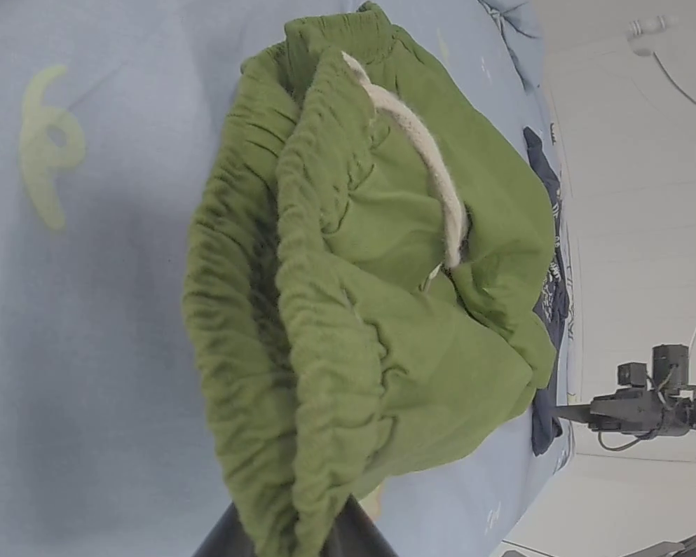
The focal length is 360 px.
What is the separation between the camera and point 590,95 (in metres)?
1.06

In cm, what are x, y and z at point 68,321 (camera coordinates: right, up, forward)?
(-8.0, -1.2, 8.5)

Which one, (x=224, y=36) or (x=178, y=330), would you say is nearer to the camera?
(x=178, y=330)

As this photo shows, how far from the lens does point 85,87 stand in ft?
0.30

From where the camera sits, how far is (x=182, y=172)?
120mm

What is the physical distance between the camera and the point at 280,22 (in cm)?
16.8

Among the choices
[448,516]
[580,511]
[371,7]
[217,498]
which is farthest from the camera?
[580,511]

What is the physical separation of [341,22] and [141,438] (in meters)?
0.22

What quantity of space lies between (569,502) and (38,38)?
1.02m

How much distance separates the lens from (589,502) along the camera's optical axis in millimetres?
667

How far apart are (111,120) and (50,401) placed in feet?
0.30

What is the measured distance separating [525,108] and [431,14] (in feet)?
1.79

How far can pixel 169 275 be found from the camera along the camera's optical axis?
0.11 meters

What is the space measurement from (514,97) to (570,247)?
0.54 metres

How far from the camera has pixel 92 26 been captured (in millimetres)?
93

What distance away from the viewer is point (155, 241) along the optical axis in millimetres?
110

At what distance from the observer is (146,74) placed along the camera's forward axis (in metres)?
0.11

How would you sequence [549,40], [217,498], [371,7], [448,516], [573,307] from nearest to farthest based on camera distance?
1. [217,498]
2. [371,7]
3. [448,516]
4. [573,307]
5. [549,40]

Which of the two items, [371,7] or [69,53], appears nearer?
[69,53]

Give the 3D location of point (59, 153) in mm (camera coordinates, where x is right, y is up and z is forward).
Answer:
(-85, 40, 86)

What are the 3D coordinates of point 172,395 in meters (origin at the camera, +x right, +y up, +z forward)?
(-0.058, -0.039, 0.109)

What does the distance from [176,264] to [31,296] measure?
4.8cm
